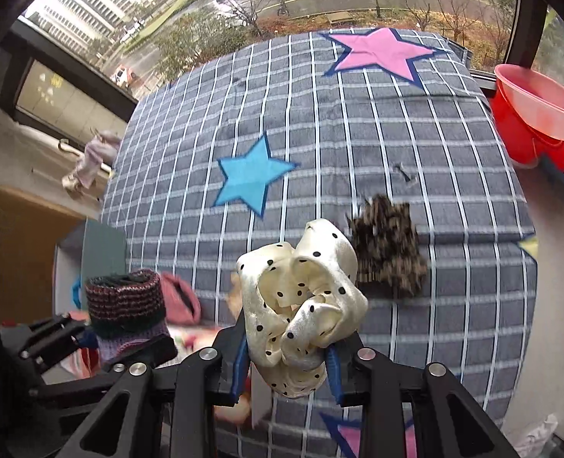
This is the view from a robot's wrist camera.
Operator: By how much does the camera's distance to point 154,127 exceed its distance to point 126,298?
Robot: 35 cm, approximately.
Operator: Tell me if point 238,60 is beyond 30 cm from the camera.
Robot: Yes.
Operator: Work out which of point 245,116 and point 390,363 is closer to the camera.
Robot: Point 390,363 is nearer.
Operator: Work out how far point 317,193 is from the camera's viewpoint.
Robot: I'd estimate 28 cm.
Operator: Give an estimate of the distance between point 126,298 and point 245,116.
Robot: About 34 cm, straight-line.
